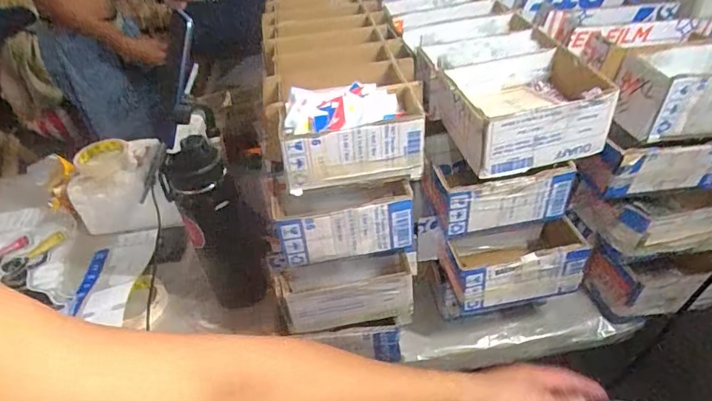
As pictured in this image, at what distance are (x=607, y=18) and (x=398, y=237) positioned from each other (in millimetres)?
441

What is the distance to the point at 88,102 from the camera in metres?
1.615

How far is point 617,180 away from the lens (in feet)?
1.817

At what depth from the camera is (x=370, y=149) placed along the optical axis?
48.8 centimetres

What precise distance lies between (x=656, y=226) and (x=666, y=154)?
3.57 inches

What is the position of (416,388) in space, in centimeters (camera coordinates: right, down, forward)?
(5.2, 16.3, 40.6)

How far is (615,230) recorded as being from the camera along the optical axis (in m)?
0.593

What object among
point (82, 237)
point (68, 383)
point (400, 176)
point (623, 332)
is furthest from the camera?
point (82, 237)

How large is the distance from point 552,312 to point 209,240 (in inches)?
19.30

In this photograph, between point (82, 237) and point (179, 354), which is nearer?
point (179, 354)

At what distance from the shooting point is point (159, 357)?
29.7cm

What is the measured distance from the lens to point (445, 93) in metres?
0.589

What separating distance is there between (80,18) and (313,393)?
157.2 centimetres

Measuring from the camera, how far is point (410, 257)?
598mm

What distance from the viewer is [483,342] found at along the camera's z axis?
633 mm

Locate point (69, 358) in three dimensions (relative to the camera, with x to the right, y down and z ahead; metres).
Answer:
(-0.148, 0.082, 0.242)

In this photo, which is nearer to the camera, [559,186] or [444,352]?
[559,186]

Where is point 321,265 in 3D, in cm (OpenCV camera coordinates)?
(-4.3, 8.2, 58.6)

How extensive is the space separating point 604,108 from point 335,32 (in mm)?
396

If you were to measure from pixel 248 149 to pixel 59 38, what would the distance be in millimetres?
901

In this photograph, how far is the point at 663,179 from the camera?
0.558 metres

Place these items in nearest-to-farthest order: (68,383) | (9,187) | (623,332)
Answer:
(68,383) → (623,332) → (9,187)

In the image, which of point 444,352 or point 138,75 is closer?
point 444,352
